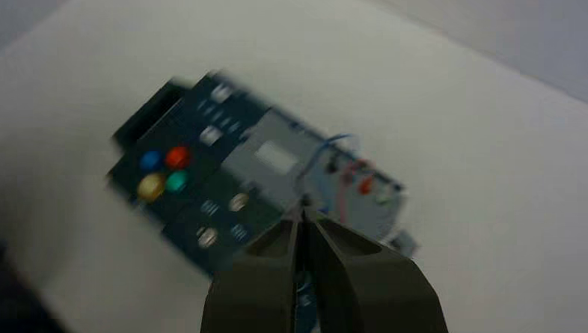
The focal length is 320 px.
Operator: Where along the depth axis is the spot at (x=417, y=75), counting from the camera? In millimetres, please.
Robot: 521 mm
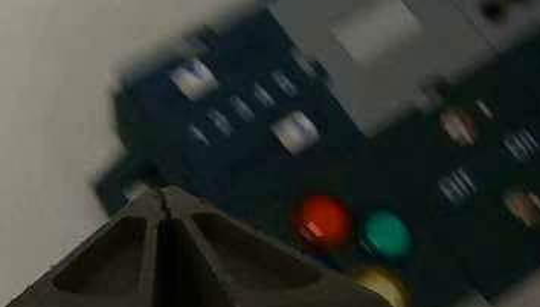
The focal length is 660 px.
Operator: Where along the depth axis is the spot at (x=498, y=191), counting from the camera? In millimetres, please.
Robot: 398 mm
